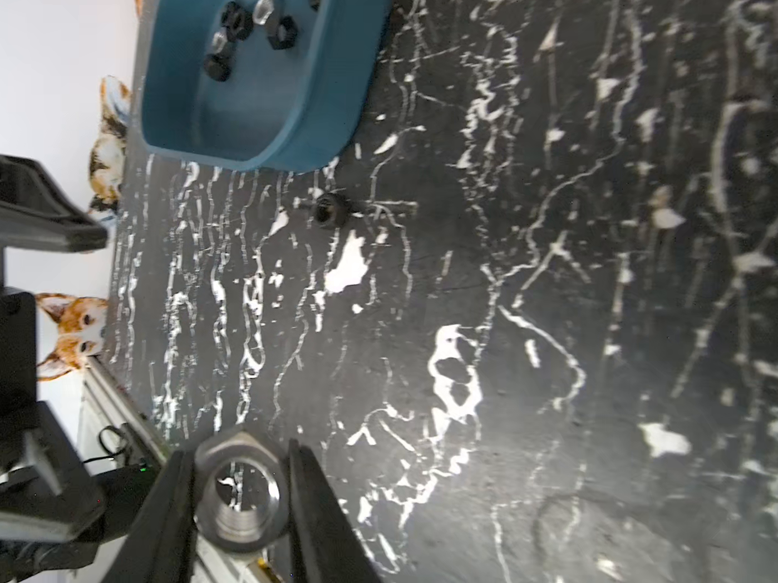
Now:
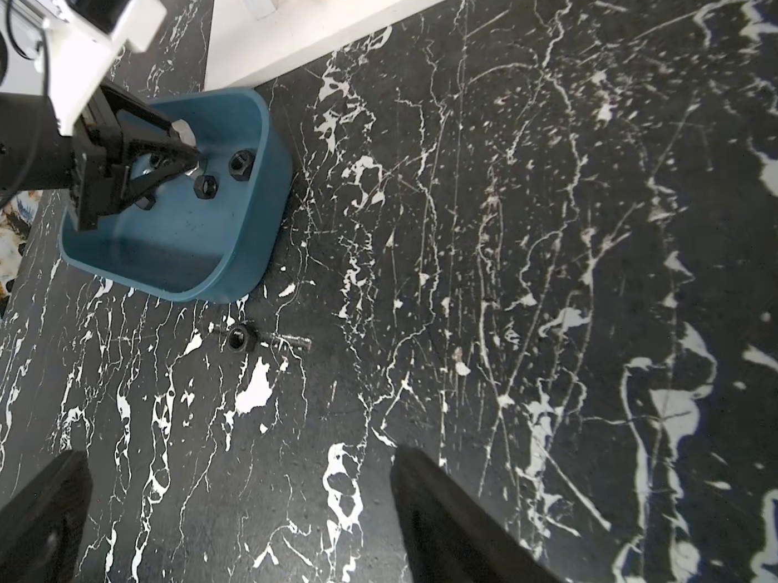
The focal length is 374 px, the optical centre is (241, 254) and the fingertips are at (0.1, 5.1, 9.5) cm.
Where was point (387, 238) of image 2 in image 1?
[543, 37]
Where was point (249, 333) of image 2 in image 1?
[339, 204]
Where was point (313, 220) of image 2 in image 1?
[424, 40]
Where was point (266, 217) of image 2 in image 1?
[352, 49]
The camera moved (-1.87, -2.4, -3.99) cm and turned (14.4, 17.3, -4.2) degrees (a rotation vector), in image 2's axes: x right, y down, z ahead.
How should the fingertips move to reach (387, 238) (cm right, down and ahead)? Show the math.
In image 1: (543, 37)
Lens distortion: small, but non-square pixels can throw off triangulation
Estimated depth: about 25.9 cm
Right of the camera = (x - centre x) * depth / focal length = (387 - 241) * 25.9 / 374 = 10.1 cm
Down from the camera = (y - centre y) * depth / focal length = (238 - 254) * 25.9 / 374 = -1.1 cm
Offset = (right, down, depth) - fingertips = (10.1, -1.1, 25.9) - (0.1, 5.1, 9.5) = (10.0, -6.2, 16.4) cm
Between the fingers? no
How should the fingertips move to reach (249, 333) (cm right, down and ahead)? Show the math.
In image 1: (339, 204)
Lens distortion: small, but non-square pixels can throw off triangulation
Estimated depth: about 28.9 cm
Right of the camera: about 0.6 cm
Down from the camera: about 5.7 cm
Offset = (right, down, depth) - fingertips = (0.6, 5.7, 28.9) - (0.1, 5.1, 9.5) = (0.5, 0.6, 19.4) cm
Between the fingers? no
